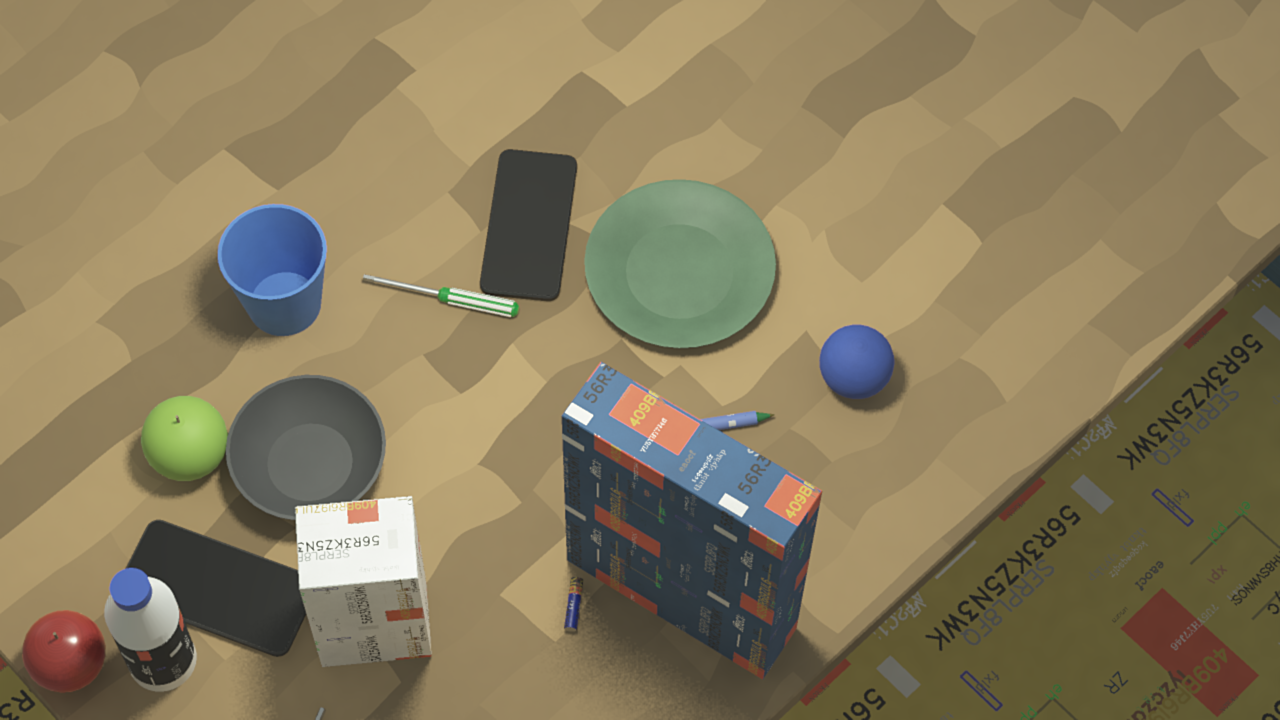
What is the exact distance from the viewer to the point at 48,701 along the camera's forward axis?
2.079 meters

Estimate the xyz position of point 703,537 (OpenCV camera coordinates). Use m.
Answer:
(0.047, 0.131, 1.916)

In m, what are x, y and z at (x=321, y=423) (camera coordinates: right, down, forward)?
(-0.268, 0.053, 2.184)

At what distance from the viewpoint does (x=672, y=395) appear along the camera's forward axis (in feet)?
7.234

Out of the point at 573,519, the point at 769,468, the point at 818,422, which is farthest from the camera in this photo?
the point at 818,422

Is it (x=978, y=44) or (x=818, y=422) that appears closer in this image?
(x=818, y=422)

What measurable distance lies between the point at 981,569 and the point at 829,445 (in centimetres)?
83.7

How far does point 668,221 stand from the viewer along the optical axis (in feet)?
7.458

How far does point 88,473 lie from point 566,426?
1.609ft

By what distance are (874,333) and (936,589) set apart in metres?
0.852

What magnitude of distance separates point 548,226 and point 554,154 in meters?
0.073

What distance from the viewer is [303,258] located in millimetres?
2223

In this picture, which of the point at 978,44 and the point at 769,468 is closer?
the point at 769,468

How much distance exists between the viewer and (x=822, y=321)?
2238 millimetres

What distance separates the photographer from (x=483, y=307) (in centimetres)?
222.8

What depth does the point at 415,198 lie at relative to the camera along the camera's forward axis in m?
2.287

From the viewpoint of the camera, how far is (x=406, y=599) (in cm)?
198.0

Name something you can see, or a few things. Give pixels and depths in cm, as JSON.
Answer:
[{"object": "ball", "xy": [856, 361], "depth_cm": 215.4}, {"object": "battery", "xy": [573, 604], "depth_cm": 210.9}]
